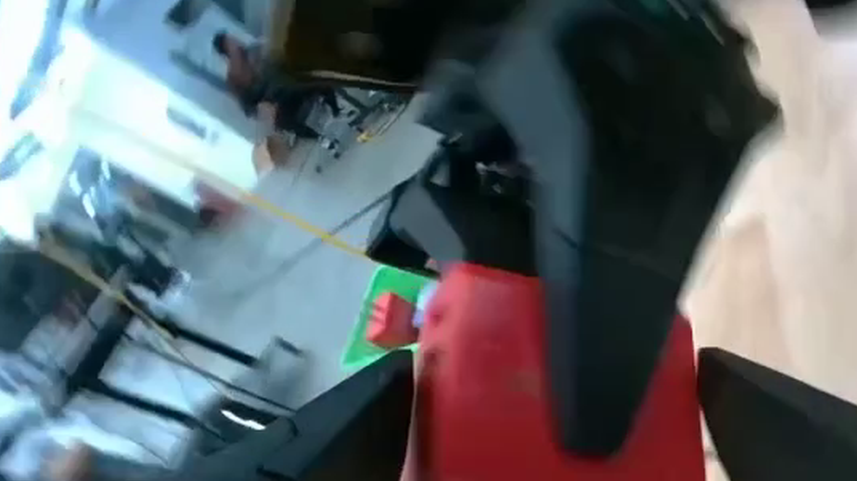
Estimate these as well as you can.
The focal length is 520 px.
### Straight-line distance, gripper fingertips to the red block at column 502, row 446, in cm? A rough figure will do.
About 2 cm.

